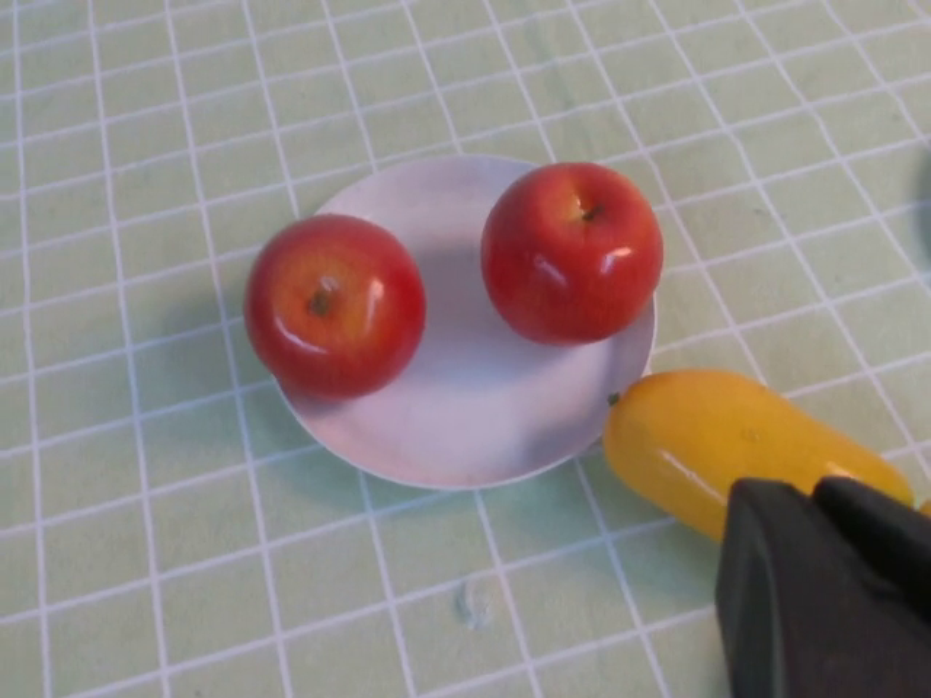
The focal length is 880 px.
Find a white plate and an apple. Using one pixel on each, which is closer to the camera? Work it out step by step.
White plate: pixel (489, 407), depth: about 40.9 cm
Apple: pixel (335, 306), depth: about 35.5 cm
Comparison: 35.5 < 40.9
Closer: apple
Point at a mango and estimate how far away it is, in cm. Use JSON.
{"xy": [690, 429], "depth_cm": 34.1}
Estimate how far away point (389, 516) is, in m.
0.389
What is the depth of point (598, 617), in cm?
36.2
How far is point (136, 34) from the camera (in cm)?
55.2
